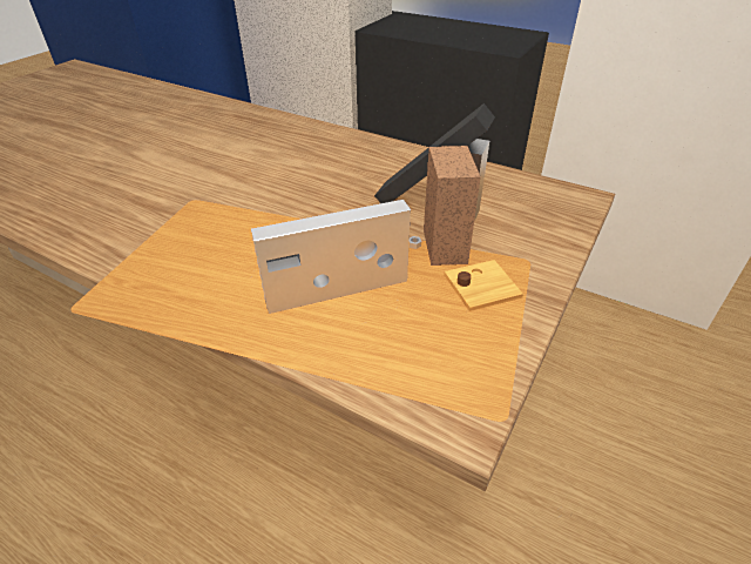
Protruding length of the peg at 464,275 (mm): 12
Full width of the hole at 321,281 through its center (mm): 22
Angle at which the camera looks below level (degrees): 41
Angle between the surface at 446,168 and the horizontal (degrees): 0
